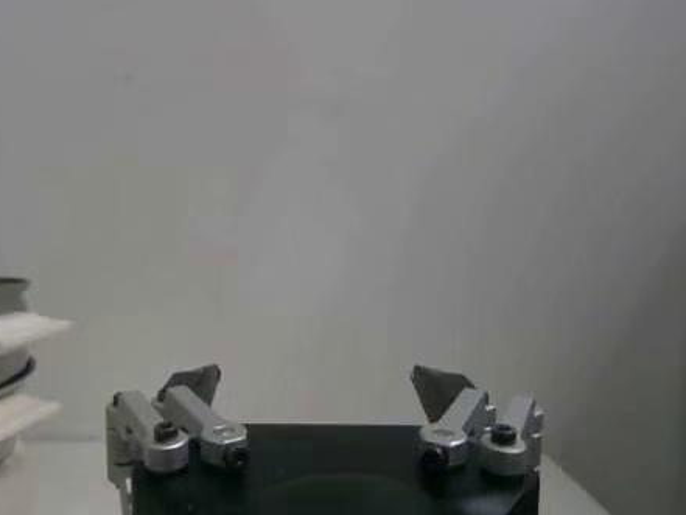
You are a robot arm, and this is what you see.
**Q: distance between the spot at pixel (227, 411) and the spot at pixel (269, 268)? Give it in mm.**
190 millimetres

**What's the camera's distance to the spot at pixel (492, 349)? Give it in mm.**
652 millimetres

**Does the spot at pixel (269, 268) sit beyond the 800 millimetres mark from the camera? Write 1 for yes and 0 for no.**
0

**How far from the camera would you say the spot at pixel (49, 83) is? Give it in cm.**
61.4 centimetres

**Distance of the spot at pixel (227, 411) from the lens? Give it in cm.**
63.6 centimetres

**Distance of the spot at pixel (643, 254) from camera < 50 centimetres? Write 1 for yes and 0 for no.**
0

